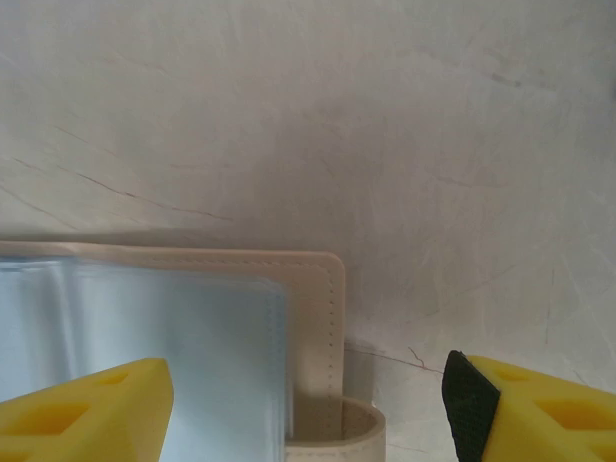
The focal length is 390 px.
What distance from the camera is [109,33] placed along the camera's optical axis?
0.324 feet

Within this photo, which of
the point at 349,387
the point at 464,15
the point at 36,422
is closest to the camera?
the point at 36,422

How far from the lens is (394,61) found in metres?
0.097

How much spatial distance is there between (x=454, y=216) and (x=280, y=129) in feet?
0.168

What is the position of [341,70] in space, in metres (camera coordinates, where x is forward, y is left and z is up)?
(0.098, -0.008, 0.040)

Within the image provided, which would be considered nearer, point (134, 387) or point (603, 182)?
point (134, 387)

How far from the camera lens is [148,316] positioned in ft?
0.341

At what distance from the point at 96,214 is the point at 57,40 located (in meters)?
0.046

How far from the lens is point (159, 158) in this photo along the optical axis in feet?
0.344

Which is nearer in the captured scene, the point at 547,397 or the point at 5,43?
the point at 547,397

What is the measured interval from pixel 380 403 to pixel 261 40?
4.19 inches

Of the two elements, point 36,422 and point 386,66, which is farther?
point 386,66

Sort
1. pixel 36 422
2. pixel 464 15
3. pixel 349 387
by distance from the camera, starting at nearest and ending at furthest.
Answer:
pixel 36 422, pixel 464 15, pixel 349 387

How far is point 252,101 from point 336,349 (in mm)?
71

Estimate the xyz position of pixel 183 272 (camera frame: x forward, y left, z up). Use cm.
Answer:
(10.3, 3.3, -1.1)

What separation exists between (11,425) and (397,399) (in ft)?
0.308

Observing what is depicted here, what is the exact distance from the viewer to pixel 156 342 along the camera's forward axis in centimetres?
10.4

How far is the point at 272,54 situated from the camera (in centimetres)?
9.8

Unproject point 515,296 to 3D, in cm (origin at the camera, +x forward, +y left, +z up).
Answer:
(10.8, -5.7, -1.8)

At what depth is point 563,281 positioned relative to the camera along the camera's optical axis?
107 millimetres

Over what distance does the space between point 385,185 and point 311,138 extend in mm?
23

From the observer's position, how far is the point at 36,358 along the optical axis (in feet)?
0.362

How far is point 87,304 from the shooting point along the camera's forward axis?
0.347 ft
